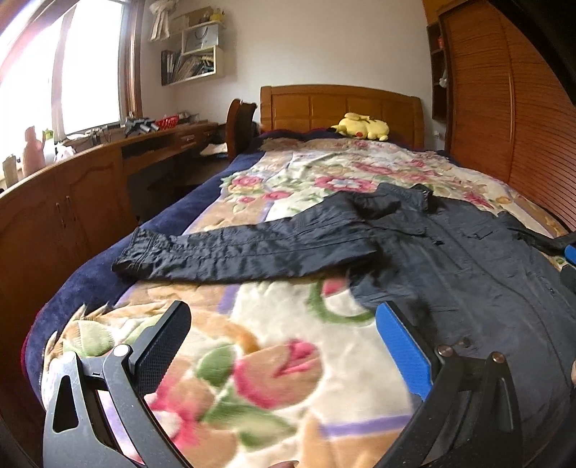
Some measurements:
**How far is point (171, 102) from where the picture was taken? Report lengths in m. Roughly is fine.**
About 1.49 m.

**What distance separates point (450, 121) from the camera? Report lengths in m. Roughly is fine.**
About 1.15 m.

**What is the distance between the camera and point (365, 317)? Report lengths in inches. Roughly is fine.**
About 9 in.

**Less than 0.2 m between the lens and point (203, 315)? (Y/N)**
N.

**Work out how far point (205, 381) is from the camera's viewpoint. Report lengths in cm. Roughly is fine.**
About 16 cm.

